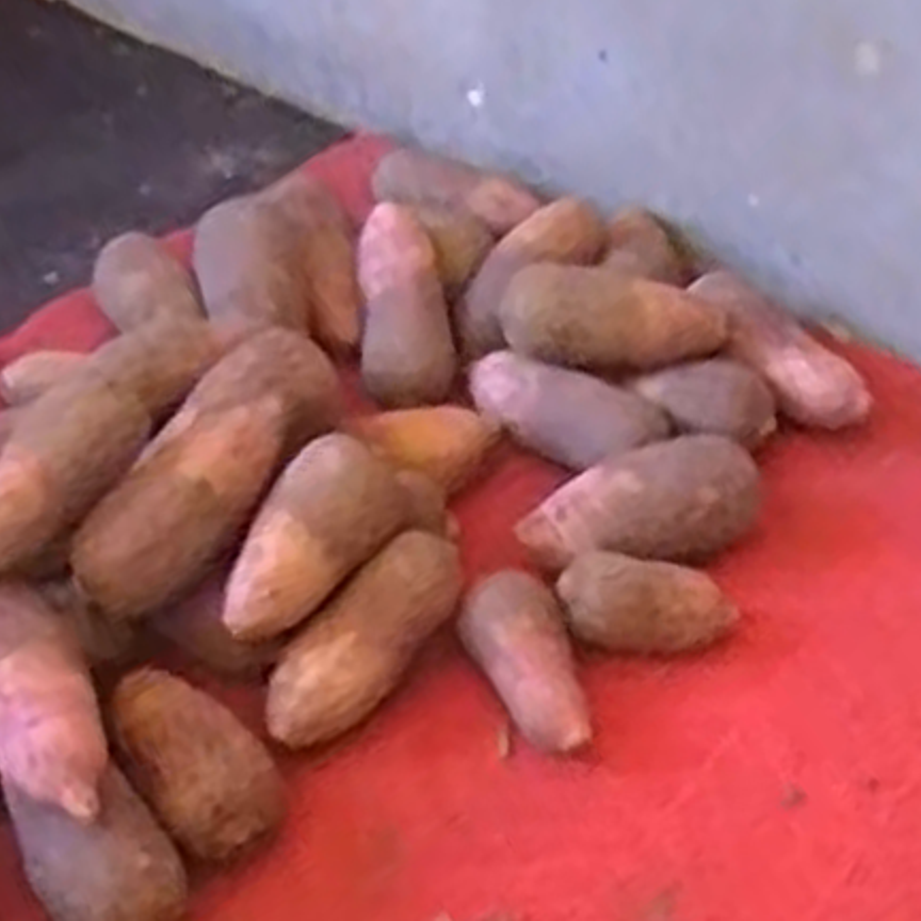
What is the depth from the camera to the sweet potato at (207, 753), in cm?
92.8
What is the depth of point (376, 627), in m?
0.964
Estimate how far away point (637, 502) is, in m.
1.060
